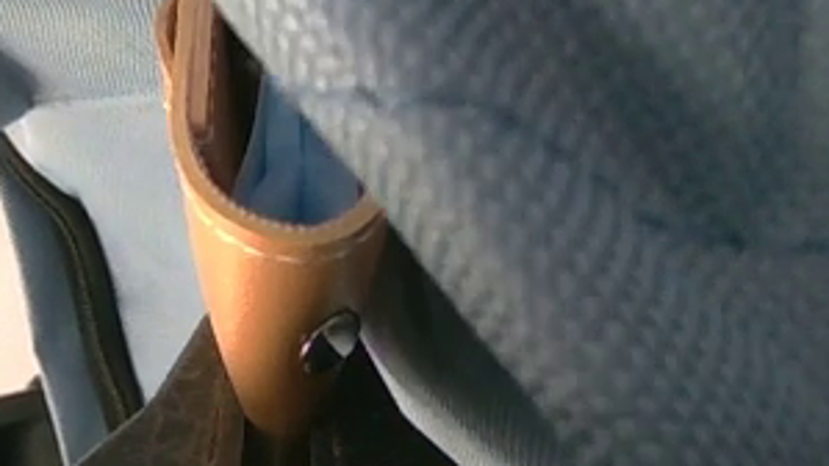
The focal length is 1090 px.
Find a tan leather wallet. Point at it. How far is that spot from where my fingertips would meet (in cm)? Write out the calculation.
Where the fingertips would meet: at (283, 338), depth ≈ 14.9 cm
Tan leather wallet: at (284, 289), depth ≈ 8.7 cm
Ahead = object depth − fingertip depth = 8.7 − 14.9 = -6.2 cm
Right of the fingertips ≈ 0.1 cm
Down from the fingertips ≈ -1.1 cm
Total distance = √(ahead² + right² + down²) = √((-6.2)² + 0.1² + (-1.1)²) = 6.3 cm
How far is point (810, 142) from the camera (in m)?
0.080
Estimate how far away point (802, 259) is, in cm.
8.1
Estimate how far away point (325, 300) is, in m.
0.090
